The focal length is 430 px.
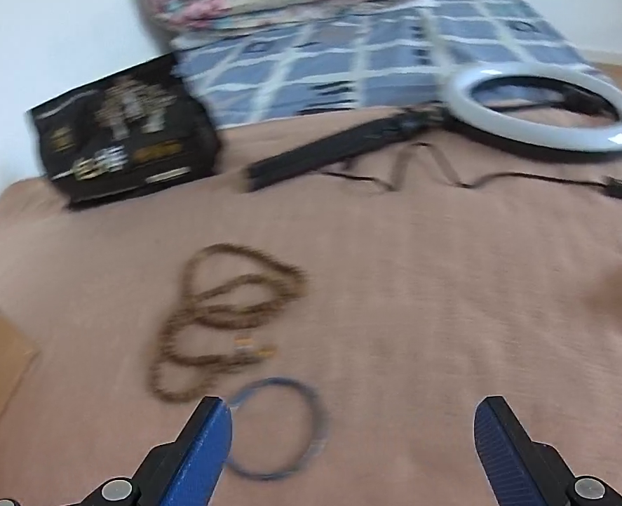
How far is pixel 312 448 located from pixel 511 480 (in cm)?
18.0

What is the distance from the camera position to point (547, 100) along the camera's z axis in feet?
1.55

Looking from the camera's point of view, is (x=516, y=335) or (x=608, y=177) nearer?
(x=516, y=335)

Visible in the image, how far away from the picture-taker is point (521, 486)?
70 mm

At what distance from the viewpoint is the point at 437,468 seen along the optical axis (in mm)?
210

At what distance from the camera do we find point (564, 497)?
0.200ft

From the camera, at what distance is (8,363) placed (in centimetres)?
32.0

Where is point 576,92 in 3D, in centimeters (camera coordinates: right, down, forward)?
(32.4, -20.9, 44.1)

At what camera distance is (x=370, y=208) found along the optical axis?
0.38 meters

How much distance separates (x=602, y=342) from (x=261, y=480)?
0.23 m

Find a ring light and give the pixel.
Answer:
[545,107]

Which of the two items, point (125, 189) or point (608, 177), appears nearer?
point (608, 177)

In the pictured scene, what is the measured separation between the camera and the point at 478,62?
61.9cm

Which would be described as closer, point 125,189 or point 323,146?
point 323,146

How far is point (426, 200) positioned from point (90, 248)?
0.37 m

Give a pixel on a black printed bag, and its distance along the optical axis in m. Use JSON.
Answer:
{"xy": [124, 139], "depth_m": 0.465}

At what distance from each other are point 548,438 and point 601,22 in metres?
1.64

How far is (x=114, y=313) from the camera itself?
36.5 centimetres

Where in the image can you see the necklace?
(222, 314)

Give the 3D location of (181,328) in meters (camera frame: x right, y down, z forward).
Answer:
(-0.104, 0.058, 0.331)
